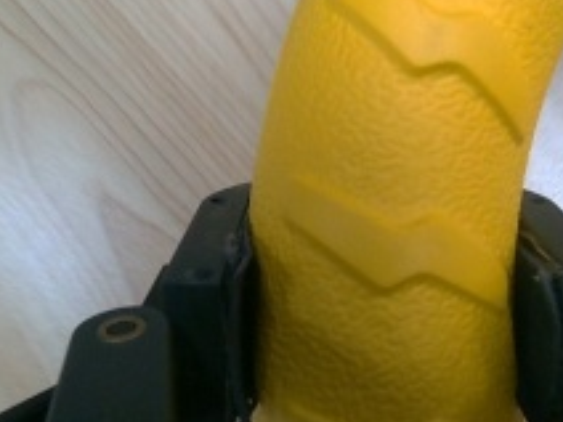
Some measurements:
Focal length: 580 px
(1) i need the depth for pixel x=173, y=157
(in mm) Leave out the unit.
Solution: 161
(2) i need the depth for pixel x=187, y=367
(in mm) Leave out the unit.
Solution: 75
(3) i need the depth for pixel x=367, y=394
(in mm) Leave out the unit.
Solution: 70
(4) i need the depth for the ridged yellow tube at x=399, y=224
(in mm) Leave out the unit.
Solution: 68
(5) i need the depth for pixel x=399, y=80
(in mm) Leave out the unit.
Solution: 65
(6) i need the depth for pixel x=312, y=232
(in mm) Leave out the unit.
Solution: 72
